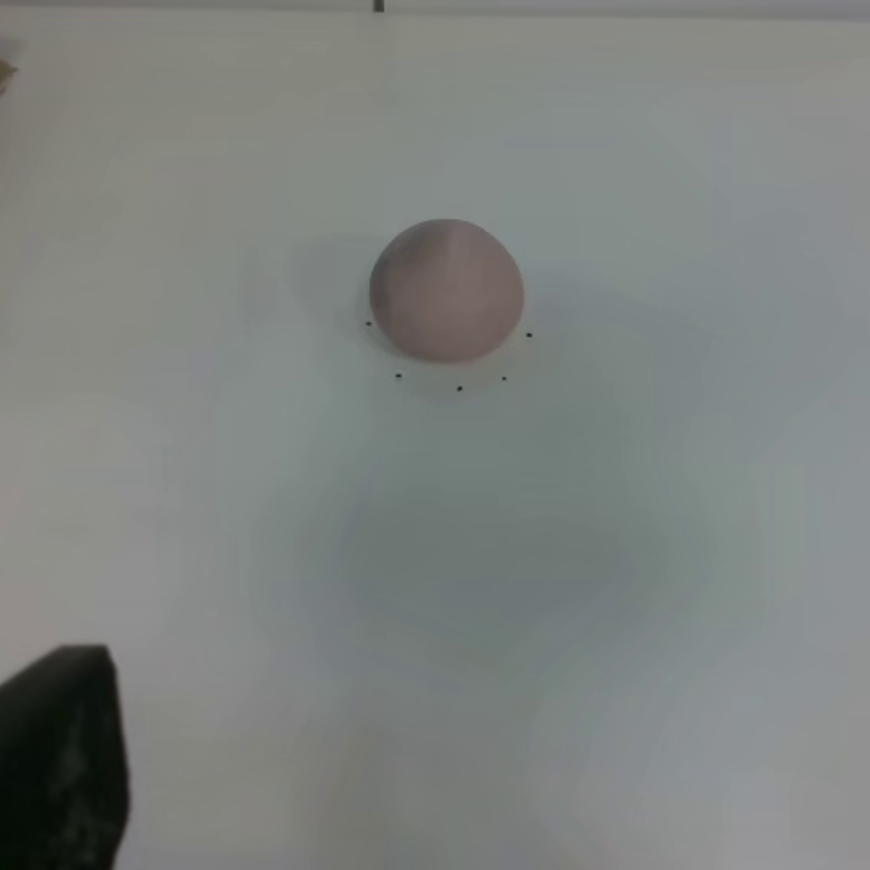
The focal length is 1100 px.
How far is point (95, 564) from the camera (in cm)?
43.4
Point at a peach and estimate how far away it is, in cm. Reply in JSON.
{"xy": [448, 287], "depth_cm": 46.7}
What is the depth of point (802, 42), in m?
0.702
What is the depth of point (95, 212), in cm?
56.8
